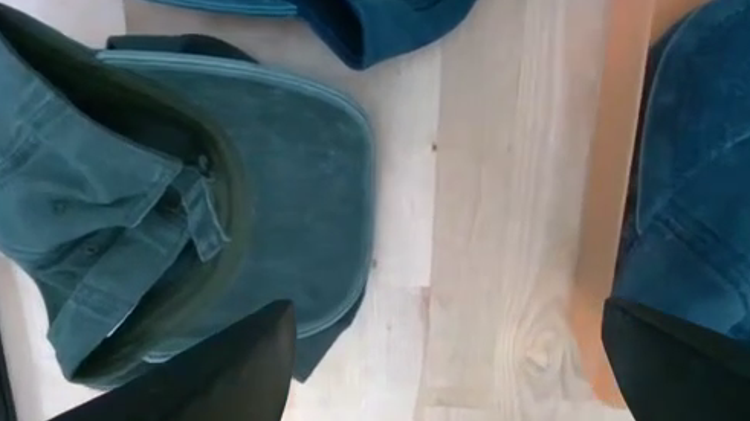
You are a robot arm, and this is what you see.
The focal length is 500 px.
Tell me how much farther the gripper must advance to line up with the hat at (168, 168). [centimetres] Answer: 13.2
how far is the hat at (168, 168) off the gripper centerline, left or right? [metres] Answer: 0.119 to the left
